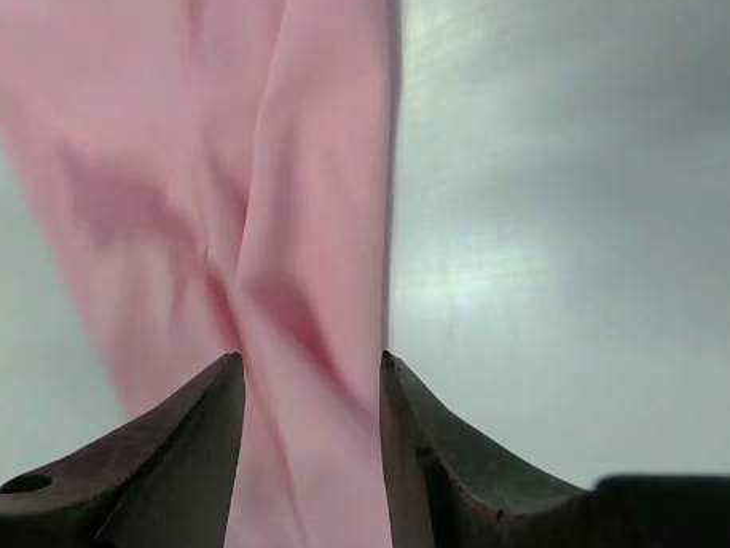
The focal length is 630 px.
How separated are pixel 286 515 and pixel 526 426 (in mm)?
149

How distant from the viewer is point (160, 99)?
0.807ft

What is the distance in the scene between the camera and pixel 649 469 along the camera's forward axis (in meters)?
0.24

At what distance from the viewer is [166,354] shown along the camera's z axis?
30.7cm

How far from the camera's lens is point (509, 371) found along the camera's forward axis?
24.1 cm

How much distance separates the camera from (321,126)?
0.23 m

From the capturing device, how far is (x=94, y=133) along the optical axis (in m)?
0.27

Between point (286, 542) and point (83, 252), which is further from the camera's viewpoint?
point (286, 542)

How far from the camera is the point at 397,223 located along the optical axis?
232 millimetres

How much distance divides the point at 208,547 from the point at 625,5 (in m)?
0.17

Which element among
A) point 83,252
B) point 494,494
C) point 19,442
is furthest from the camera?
point 19,442

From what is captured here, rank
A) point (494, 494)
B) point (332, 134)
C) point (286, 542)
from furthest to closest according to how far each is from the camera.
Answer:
1. point (286, 542)
2. point (332, 134)
3. point (494, 494)

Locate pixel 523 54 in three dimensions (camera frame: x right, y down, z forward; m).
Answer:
(0.047, -0.066, 0.193)

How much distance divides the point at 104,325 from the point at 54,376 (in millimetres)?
66

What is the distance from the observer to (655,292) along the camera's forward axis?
0.684 ft

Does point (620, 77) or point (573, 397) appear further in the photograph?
point (573, 397)

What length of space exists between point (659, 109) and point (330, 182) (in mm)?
110

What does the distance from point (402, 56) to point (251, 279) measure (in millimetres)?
113

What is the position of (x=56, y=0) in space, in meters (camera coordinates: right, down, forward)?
(-0.123, -0.109, 0.244)

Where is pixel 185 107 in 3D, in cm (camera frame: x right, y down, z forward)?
(-7.0, -6.5, 24.3)

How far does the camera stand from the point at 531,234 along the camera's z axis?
21.5cm

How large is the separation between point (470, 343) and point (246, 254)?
9.9cm

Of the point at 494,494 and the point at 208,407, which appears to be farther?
the point at 208,407
